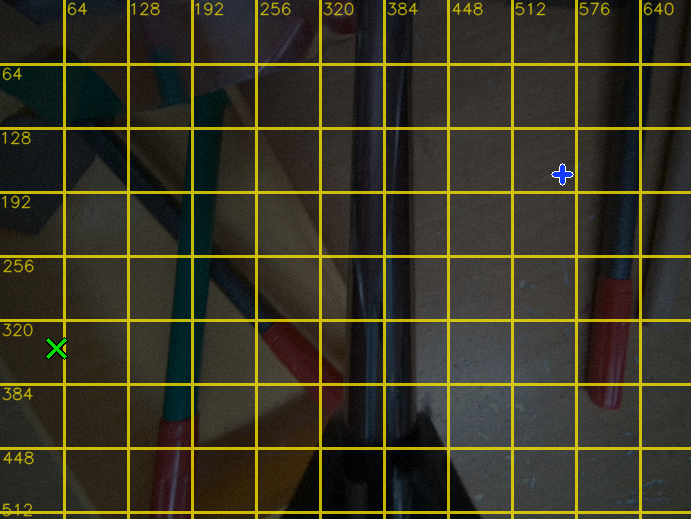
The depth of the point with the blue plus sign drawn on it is 0.249 metres.
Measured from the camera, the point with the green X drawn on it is 0.263 metres away.
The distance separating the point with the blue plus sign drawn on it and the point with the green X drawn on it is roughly 0.459 metres.
